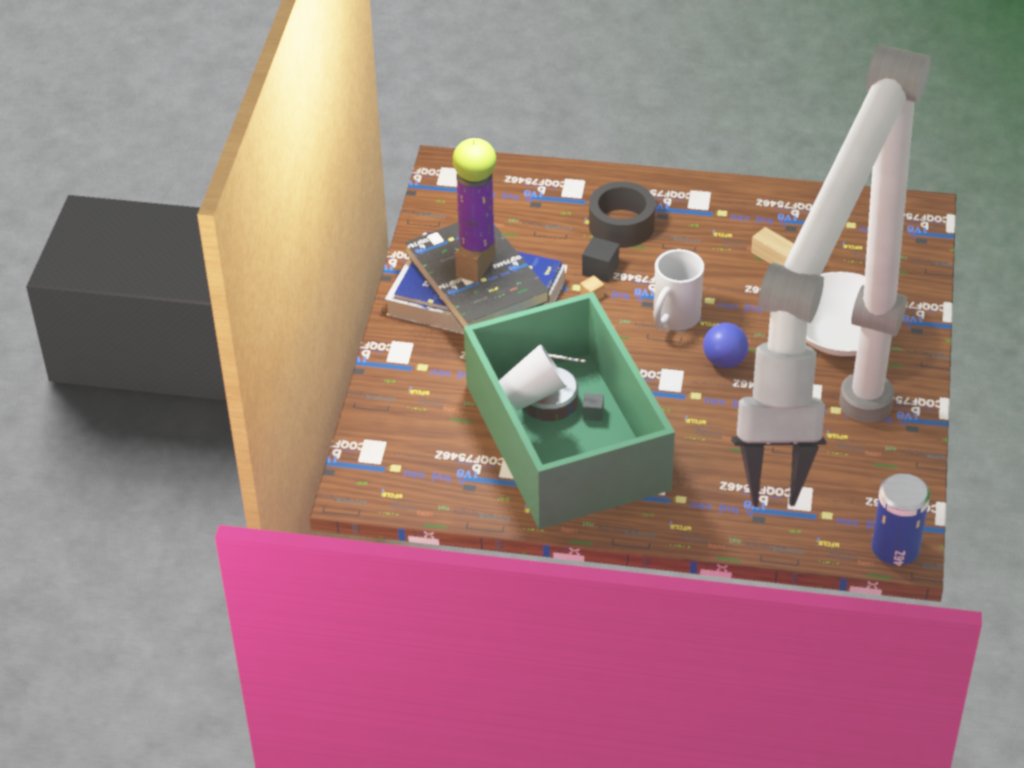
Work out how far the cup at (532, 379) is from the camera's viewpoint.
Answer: Approx. 3.09 meters.
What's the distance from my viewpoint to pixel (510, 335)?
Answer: Approx. 3.20 meters.
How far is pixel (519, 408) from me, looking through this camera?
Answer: Approx. 3.11 meters.
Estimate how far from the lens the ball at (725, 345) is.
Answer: Approx. 3.22 meters.
